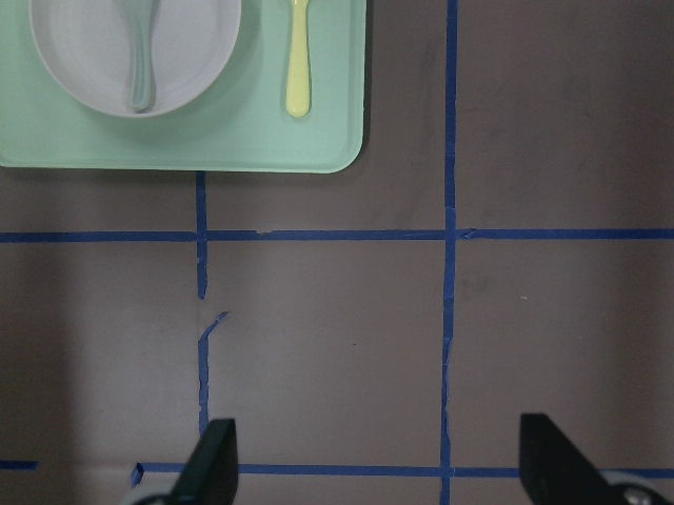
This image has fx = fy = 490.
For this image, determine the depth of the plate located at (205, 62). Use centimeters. 46.8 cm.
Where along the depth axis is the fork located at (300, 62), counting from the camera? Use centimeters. 46.4 cm.
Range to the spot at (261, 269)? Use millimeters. 479 mm.
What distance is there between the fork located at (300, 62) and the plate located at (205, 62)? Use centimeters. 9.1 cm.
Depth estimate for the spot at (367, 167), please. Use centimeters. 47.1 cm.
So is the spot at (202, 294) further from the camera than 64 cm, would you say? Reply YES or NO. NO.
